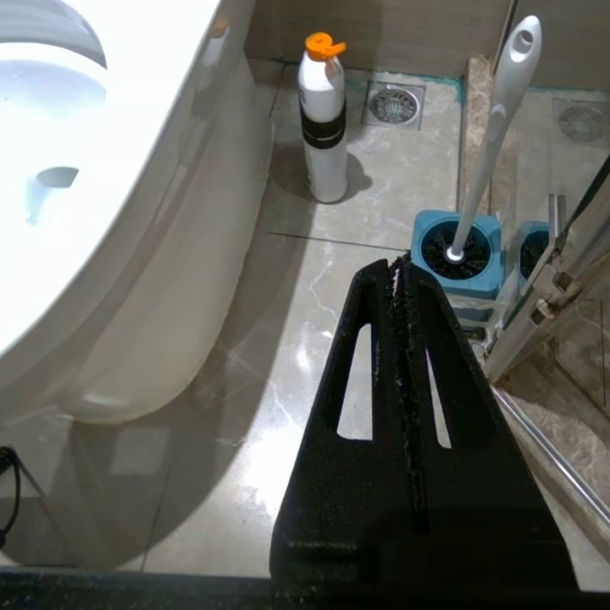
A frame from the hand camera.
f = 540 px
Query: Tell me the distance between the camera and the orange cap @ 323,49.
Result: 59.8 cm
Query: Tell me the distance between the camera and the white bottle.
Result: 65.4 cm
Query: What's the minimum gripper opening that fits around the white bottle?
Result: 5.5 cm
